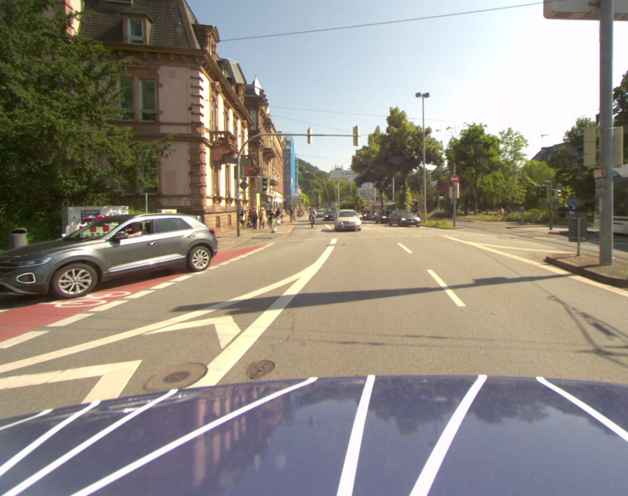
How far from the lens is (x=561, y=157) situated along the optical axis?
50630mm

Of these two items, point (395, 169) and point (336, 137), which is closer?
point (336, 137)

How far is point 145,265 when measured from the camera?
8.14 metres

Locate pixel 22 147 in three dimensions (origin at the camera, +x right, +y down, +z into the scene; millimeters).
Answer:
(-8823, -3207, 11738)

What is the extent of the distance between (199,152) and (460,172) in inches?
1565

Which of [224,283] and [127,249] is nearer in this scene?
[127,249]

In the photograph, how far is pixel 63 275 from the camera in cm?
710

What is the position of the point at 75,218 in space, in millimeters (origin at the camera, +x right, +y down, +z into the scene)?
(-8642, -1207, 14089)

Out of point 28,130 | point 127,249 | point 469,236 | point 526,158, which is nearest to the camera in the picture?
point 127,249

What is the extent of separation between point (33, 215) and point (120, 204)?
13.3 feet

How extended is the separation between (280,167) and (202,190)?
52.0 m

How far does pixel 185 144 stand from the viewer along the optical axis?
18995 millimetres

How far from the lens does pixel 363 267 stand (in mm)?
9179

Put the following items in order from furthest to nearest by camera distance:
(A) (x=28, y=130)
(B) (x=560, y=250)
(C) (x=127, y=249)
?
1. (B) (x=560, y=250)
2. (A) (x=28, y=130)
3. (C) (x=127, y=249)

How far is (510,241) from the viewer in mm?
16100

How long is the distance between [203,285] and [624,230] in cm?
1865

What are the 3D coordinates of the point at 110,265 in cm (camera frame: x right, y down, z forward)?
(-395, 30, 757)

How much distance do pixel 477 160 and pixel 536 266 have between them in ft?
132

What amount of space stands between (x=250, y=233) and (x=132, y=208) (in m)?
6.86

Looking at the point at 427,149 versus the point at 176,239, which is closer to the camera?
the point at 176,239

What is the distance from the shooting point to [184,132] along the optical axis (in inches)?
746

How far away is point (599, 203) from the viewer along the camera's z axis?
6.14 metres

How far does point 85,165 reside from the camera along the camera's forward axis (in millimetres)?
12453
